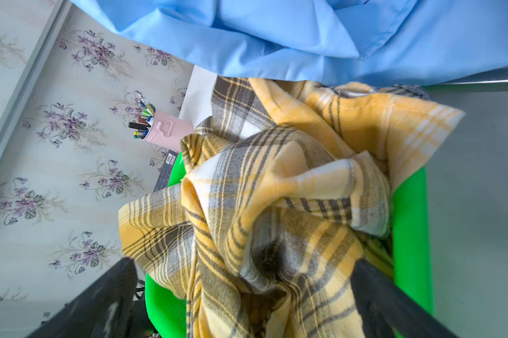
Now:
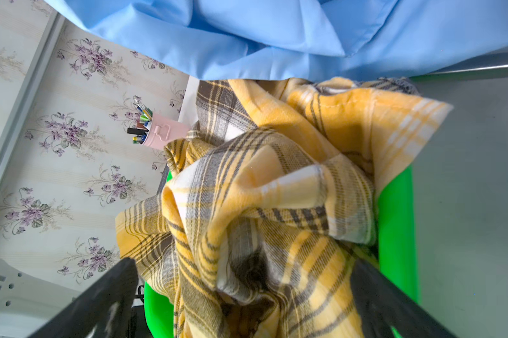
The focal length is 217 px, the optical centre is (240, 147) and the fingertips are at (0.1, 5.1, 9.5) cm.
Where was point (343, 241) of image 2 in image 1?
[361, 232]
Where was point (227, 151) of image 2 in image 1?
[251, 145]
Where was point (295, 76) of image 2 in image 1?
[310, 79]
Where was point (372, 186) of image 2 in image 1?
[389, 183]
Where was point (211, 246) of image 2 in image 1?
[243, 231]
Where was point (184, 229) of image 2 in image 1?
[205, 218]
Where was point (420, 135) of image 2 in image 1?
[436, 138]
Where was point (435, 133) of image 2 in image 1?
[448, 136]
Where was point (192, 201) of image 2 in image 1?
[214, 192]
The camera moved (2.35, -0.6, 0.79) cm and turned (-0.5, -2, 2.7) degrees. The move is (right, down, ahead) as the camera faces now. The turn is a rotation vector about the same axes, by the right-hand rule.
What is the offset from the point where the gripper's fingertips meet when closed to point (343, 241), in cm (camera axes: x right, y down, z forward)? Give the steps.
In image 1: (361, 232)
Lens distortion: small
Corrected for the turn = (361, 232) rotated by (0.5, 2, -2.7) degrees = (375, 225)
Disparity in x = 375 − 343 = 32 px
Pixels from centre = 375 − 240 = 135 px
Depth = (focal length × move right − pixels from centre × move ahead) ÷ disparity = (217 × 2.35 − 135 × 0.79) ÷ 32 = (509.95 − 106.65) ÷ 32 = 403.3 ÷ 32 = 12.6 cm
Right of the camera ≈ 6.0 cm
Down from the camera ≈ 5.1 cm
Offset = (right, down, depth) − fingertips = (6.0, 5.1, 12.6) − (0.1, 5.1, 9.5) = (5.9, 0.0, 3.1) cm
Between the fingers? no
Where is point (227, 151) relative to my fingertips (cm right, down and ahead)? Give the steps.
In image 1: (251, 145)
Lens distortion: small
Corrected for the turn = (251, 145) rotated by (0.5, 2, -2.7) degrees = (258, 142)
Disparity in x = 258 − 227 = 31 px
Pixels from centre = 258 − 240 = 18 px
Depth = (focal length × move right − pixels from centre × move ahead) ÷ disparity = (217 × 2.35 − 18 × 0.79) ÷ 31 = (509.95 − 14.22) ÷ 31 = 495.73 ÷ 31 = 16.0 cm
Right of the camera = (x − centre x) × depth ÷ focal length = (227 − 240) × 16.0 ÷ 217 = -1.0 cm
Down from the camera = (y − centre y) × depth ÷ focal length = (151 − 147) × 16.0 ÷ 217 = 0.3 cm
Offset = (right, down, depth) − fingertips = (-1.0, 0.3, 16.0) − (0.1, 5.1, 9.5) = (-1.1, -4.8, 6.5) cm
Between the fingers? no
